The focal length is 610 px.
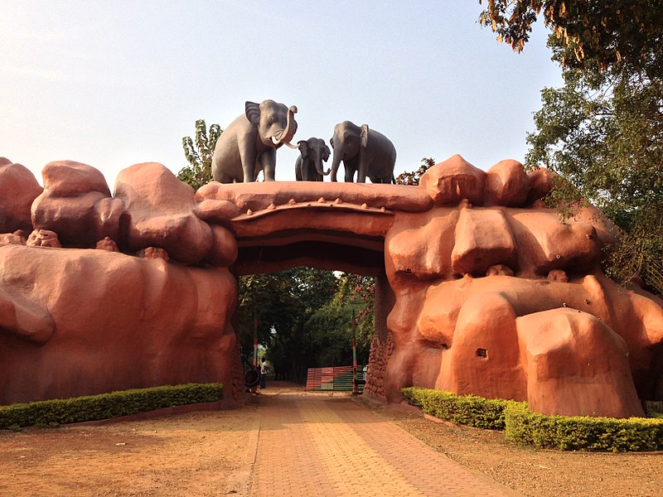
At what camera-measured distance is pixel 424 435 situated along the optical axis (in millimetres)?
10445

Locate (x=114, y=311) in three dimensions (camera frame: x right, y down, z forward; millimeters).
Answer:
(-4352, 1256, 12312)

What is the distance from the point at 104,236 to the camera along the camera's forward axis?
1366 centimetres

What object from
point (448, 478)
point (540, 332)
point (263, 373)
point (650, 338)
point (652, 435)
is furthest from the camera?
point (263, 373)

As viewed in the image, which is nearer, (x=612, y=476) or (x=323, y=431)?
(x=612, y=476)

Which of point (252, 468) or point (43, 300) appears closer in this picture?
point (252, 468)

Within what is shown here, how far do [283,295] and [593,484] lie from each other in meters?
18.8

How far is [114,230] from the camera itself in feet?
44.7

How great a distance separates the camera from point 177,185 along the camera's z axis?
1476 cm

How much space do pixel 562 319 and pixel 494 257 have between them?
10.4 feet

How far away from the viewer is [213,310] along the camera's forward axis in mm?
13984

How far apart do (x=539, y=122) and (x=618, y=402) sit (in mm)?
5642

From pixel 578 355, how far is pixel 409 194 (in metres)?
6.22

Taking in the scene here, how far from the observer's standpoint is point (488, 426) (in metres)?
10.8

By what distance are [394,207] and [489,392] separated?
5.31 meters

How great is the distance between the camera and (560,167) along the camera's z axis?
1191cm

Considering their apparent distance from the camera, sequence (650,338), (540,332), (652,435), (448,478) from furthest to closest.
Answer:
(650,338) → (540,332) → (652,435) → (448,478)

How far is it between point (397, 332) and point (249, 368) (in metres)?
13.1

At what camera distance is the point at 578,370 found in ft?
33.1

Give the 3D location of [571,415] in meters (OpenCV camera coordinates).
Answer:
(3.84, 2.67, 9.82)

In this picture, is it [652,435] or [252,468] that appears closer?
[252,468]

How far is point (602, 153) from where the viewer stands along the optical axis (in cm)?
1103

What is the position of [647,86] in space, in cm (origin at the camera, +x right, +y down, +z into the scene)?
(532, -273, 1032)
